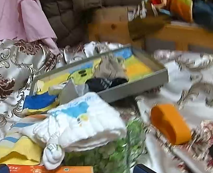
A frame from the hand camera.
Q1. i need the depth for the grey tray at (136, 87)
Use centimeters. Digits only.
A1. 43.1

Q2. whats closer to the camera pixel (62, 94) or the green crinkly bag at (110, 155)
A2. green crinkly bag at (110, 155)

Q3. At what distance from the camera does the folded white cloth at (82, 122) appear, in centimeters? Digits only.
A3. 25.5

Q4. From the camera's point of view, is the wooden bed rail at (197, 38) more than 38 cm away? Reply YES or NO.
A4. YES

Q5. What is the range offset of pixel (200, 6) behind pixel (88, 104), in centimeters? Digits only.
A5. 27.5

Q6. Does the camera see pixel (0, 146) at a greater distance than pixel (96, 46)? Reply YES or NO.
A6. NO

